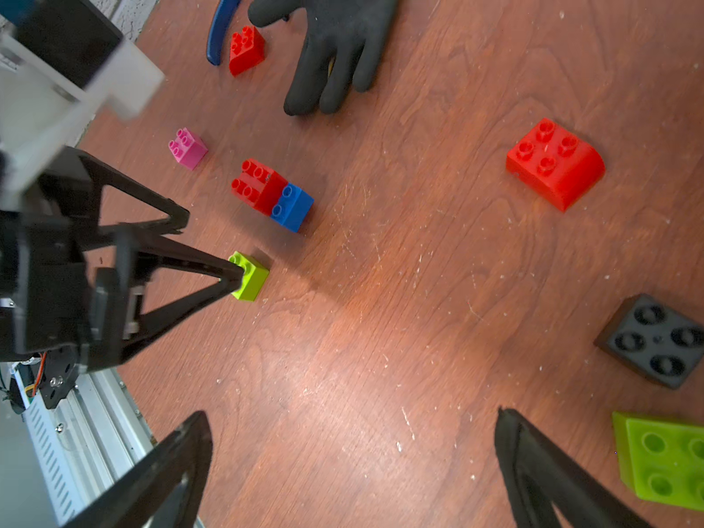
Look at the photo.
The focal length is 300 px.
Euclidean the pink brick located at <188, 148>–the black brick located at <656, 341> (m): 0.419
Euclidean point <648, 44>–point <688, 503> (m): 0.239
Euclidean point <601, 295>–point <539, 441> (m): 0.133
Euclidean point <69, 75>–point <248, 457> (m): 0.261
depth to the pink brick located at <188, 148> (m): 0.337
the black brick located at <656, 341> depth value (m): 0.146
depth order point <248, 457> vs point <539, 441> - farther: point <248, 457>
